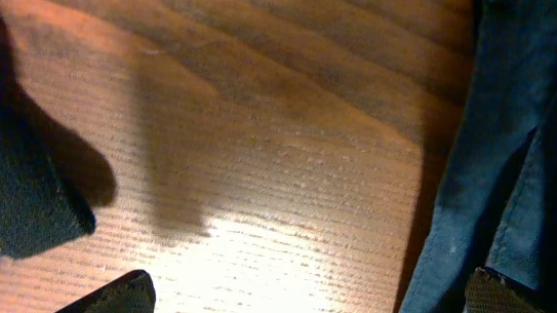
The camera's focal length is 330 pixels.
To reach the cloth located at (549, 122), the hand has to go right.
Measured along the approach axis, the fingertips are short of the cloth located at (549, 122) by 42 mm.
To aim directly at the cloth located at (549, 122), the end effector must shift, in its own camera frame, up.
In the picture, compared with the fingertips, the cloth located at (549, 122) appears higher.
